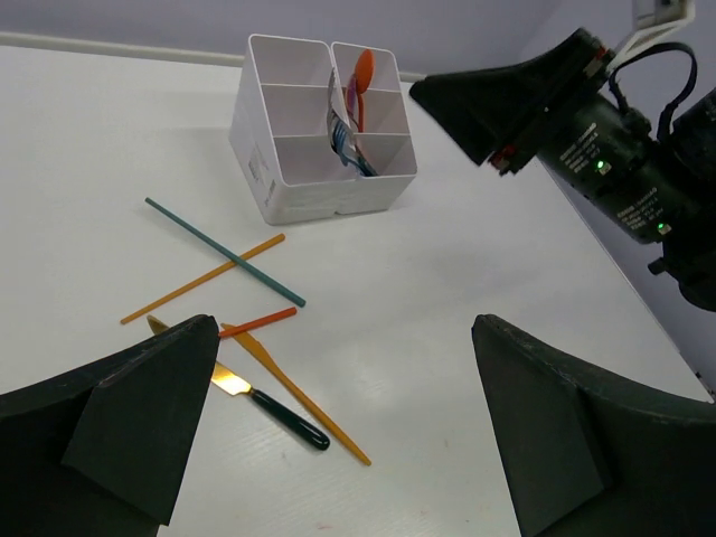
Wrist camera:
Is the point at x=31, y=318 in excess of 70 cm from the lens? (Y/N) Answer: N
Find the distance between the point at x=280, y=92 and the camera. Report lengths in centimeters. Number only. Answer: 45.5
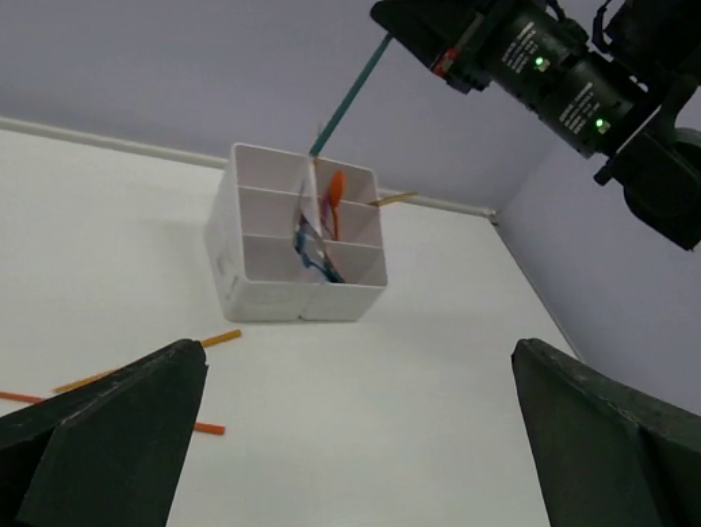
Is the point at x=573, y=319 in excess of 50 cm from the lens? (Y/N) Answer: Y
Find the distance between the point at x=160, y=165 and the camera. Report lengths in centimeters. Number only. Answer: 71.3
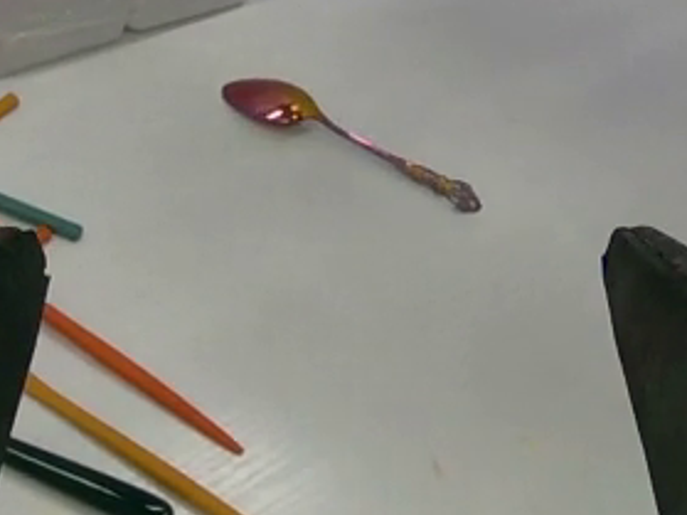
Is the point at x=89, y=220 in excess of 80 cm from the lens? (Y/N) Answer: N
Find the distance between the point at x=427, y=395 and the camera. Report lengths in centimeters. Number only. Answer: 48.8
